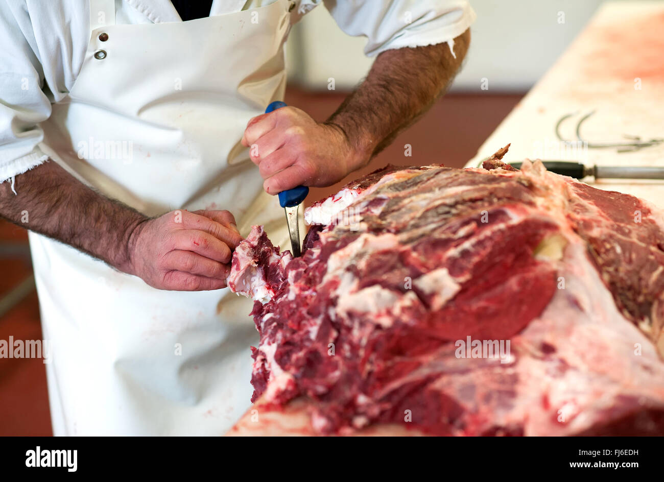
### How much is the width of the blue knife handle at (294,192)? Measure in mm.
31 millimetres

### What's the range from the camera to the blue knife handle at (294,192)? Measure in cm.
104.5 centimetres

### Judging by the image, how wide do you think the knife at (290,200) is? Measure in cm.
3.1 centimetres

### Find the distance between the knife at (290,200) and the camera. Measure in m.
1.040 metres

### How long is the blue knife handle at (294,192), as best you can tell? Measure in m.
0.121 metres

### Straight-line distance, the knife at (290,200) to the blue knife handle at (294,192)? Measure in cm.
1.2 centimetres

